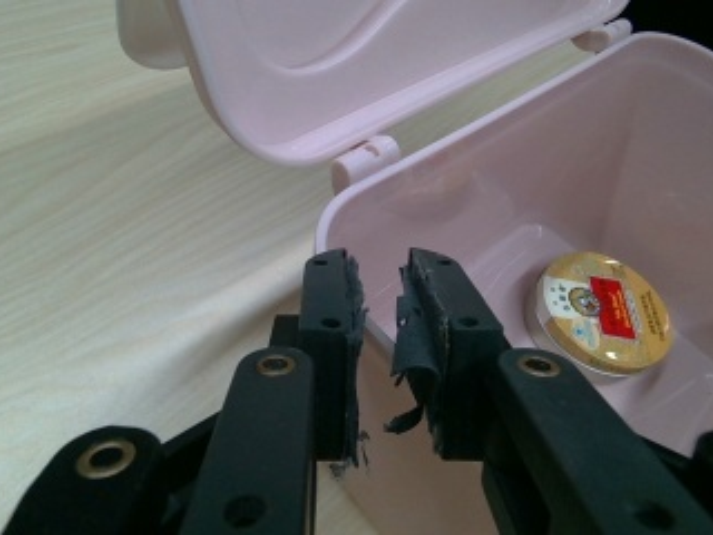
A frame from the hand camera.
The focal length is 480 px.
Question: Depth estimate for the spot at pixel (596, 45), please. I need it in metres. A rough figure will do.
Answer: 0.22

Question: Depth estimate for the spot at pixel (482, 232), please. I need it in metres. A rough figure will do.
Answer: 0.27

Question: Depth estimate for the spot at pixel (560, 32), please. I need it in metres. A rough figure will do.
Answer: 0.19

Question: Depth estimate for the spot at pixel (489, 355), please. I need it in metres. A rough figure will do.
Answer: 0.08

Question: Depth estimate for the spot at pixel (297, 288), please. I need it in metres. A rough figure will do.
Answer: 0.26

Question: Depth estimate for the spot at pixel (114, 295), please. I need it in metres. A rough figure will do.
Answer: 0.23

